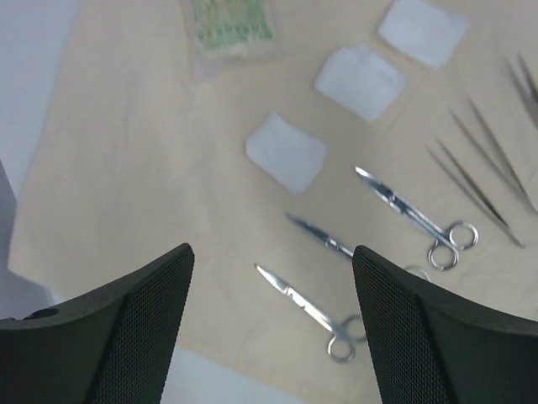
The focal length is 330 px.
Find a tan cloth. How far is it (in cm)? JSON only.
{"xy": [140, 172], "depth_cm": 34.1}
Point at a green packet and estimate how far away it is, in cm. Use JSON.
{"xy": [230, 29], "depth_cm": 30.9}
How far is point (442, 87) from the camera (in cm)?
31.3
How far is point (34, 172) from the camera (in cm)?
35.1
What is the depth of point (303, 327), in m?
0.335
